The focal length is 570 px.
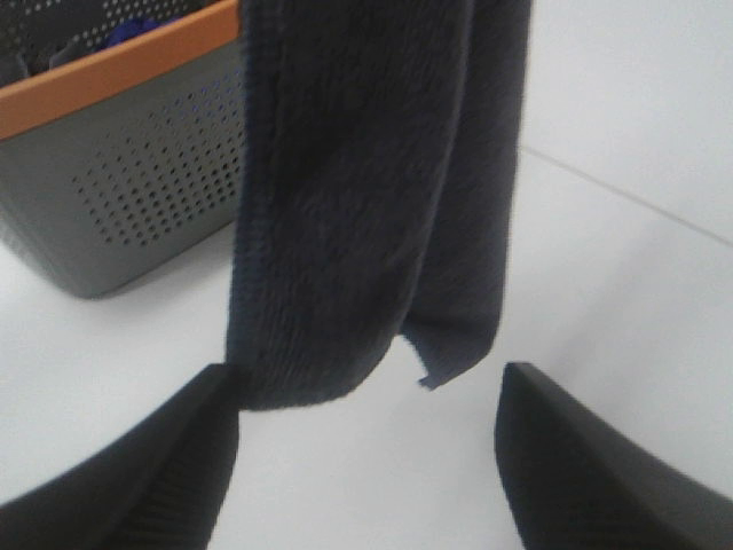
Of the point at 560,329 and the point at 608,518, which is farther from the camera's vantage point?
the point at 560,329

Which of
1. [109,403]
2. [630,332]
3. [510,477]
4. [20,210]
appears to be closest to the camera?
[510,477]

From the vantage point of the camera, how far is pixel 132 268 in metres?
0.435

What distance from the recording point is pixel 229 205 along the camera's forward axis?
470mm

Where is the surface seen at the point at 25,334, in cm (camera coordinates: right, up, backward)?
(-24.6, -5.7, -41.8)

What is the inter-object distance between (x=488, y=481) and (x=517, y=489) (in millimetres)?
269

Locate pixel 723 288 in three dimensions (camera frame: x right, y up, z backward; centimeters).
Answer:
(28.1, -2.6, -45.6)

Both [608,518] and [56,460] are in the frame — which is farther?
[56,460]

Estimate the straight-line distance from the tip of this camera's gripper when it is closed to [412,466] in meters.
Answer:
0.262

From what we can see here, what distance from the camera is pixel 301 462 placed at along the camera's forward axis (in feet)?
1.185

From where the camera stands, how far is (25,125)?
12.24 inches

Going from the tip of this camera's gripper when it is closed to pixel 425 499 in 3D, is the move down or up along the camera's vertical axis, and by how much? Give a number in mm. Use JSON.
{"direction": "down", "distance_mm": 116}

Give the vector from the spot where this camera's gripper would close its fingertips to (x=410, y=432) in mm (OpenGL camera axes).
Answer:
(28, -85, -255)

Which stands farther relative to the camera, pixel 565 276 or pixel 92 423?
pixel 565 276

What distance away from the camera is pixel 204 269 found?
18.06 inches

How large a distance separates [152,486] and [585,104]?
627mm

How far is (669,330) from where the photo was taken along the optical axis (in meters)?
0.430

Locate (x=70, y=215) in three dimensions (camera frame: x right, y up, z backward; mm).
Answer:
(-190, 25, -370)

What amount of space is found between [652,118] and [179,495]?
0.631 metres

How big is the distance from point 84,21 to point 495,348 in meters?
0.486

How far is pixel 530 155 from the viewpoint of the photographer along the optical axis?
559mm

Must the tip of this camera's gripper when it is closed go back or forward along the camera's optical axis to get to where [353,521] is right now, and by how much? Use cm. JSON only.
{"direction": "forward", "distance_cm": 21.9}

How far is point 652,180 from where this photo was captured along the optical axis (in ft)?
1.763

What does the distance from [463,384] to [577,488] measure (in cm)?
32.2

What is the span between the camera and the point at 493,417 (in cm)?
38.2

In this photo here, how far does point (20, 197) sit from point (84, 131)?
5.7 cm

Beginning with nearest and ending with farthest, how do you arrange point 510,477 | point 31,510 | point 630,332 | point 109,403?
point 31,510 < point 510,477 < point 109,403 < point 630,332
